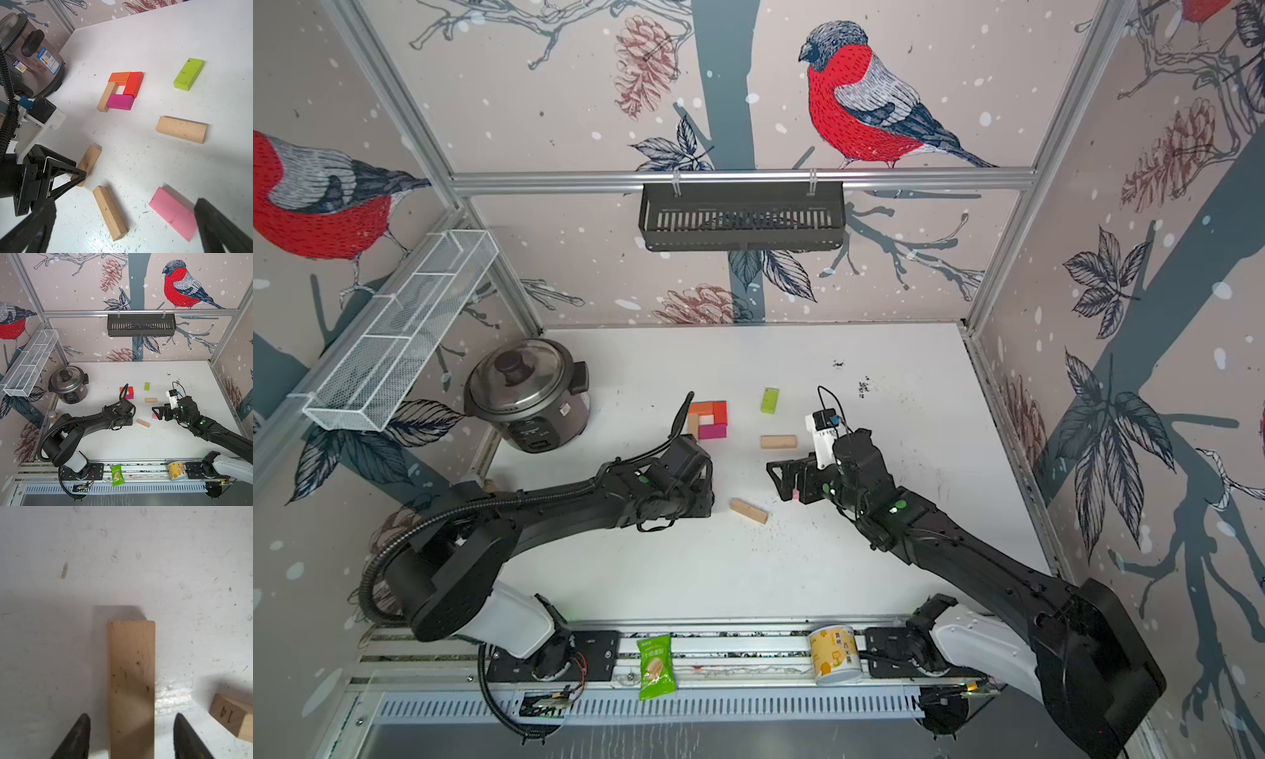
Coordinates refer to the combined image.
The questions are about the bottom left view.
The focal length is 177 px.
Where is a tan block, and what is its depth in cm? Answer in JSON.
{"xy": [130, 674], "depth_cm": 9.3}
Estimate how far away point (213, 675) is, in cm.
11.9
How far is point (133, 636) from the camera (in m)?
0.092
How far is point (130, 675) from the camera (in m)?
0.093
